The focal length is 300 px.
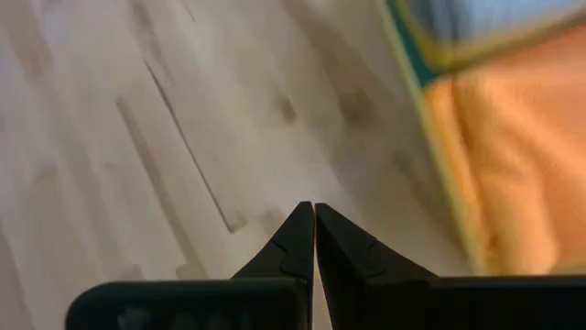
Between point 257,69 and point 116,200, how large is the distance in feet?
0.537

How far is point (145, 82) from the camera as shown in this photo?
25.2 centimetres

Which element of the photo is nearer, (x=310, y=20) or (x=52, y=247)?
(x=310, y=20)

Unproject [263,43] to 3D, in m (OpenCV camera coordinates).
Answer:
(-0.021, -0.090, 0.220)

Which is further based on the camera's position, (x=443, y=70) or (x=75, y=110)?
(x=75, y=110)

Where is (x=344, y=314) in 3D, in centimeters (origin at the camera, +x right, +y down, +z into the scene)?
(1.3, 3.6, 7.2)

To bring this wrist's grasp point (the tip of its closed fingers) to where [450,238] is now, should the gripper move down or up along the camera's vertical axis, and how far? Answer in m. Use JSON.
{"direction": "down", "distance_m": 0.025}

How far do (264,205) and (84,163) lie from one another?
0.180m

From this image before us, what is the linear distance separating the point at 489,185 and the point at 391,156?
56 millimetres

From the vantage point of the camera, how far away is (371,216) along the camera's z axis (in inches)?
7.40

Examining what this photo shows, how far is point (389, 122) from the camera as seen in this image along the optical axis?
188 millimetres

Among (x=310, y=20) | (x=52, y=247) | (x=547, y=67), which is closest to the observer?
(x=547, y=67)

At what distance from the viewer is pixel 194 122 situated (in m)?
0.234

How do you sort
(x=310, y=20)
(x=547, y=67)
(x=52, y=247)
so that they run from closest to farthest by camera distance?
(x=547, y=67)
(x=310, y=20)
(x=52, y=247)

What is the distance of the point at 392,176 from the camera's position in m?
0.186

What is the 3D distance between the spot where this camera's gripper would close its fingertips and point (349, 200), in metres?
0.088

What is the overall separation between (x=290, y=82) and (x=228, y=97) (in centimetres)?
5.0

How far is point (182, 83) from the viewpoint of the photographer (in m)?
0.240

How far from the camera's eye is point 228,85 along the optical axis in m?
0.227

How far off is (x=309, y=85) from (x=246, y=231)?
0.369ft

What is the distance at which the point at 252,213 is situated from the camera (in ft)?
0.700

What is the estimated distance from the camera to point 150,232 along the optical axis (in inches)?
9.43

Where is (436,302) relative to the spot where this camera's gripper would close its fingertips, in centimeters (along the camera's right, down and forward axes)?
(0.8, -0.1, -7.2)

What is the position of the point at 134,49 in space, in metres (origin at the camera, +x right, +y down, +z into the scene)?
(-0.138, -0.101, 0.259)

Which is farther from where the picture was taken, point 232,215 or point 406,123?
point 232,215

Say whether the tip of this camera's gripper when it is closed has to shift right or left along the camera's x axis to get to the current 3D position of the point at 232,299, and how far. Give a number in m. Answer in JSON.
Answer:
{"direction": "left", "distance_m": 0.017}

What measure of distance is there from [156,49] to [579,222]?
0.311 meters
